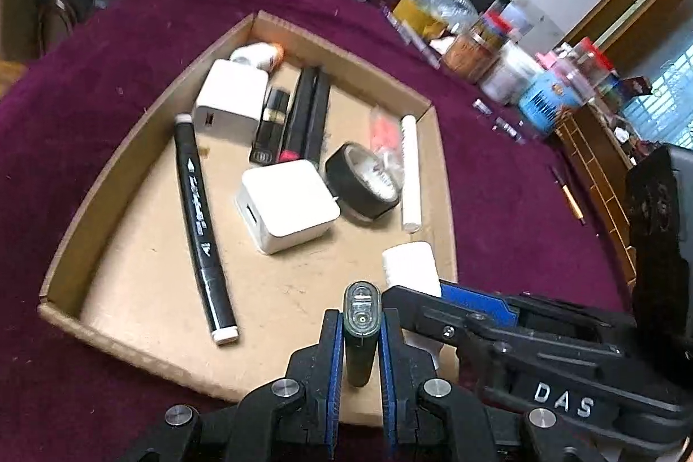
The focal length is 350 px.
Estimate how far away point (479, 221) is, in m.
0.335
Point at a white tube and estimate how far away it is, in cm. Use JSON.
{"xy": [410, 125], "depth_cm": 32.9}
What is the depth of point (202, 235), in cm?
16.3
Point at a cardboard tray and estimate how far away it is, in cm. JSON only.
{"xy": [121, 288], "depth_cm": 14.0}
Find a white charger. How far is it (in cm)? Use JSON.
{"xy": [284, 204], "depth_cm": 18.7}
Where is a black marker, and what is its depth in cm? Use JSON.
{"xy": [199, 227], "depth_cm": 16.5}
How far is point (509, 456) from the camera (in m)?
0.061
